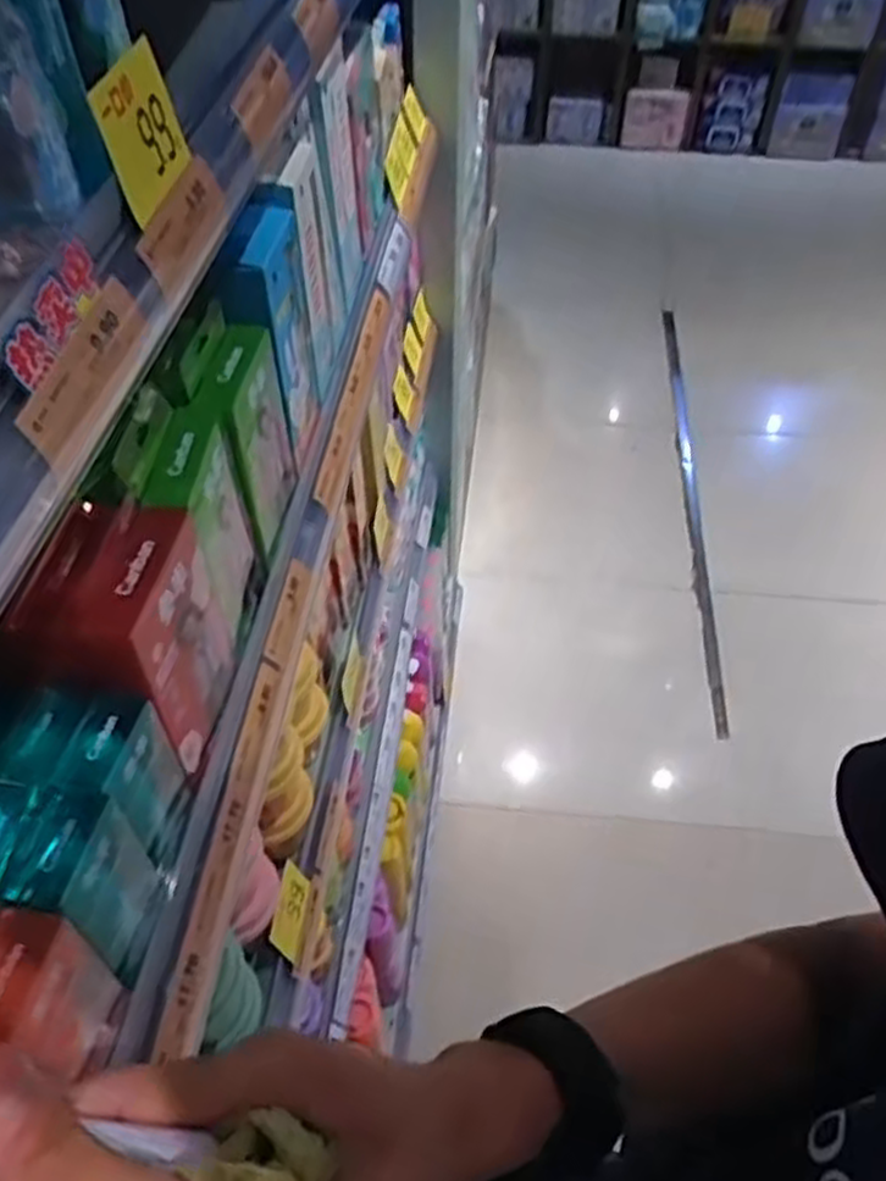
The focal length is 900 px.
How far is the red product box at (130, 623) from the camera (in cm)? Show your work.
Edges: (40, 559), (233, 671)
Real size ≈ 11.8 cm
Apparent size = sqrt((233 - 40)^2 + (671 - 559)^2) = 223 px
Distance from the camera = focal length * real size / apparent size = 900 * 11.8 / 223 = 47.6 cm
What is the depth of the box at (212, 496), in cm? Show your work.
Edges: (147, 385), (235, 642)
Real size ≈ 16.2 cm
Apparent size = sqrt((235 - 147)^2 + (642 - 385)^2) = 272 px
Distance from the camera = focal length * real size / apparent size = 900 * 16.2 / 272 = 53.6 cm
